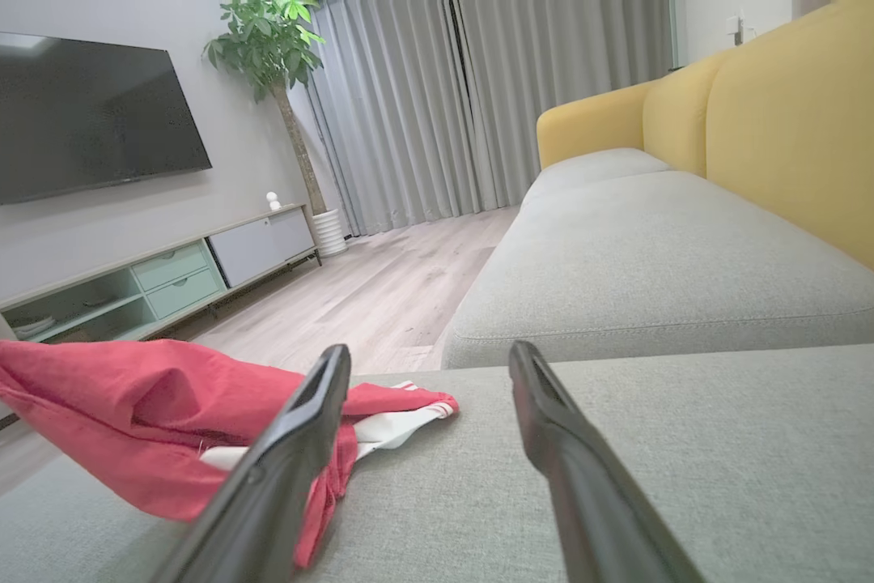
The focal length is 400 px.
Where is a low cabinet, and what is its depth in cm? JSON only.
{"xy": [148, 284], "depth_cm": 191.6}
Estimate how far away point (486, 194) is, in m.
3.544
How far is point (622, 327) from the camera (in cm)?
49.2
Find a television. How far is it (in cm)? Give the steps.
Position in the image: (59, 106)
Endpoints: (47, 37), (74, 191)
Span in the image = √((74 - 47)² + (191 - 37)²) = 156 px
Physical span ≈ 74.8 cm
Depth = focal length · physical span / span in the image = 400 · 74.8 / 156 = 191.8 cm
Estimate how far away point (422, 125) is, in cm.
346.5
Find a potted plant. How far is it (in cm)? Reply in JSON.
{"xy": [271, 40], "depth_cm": 279.2}
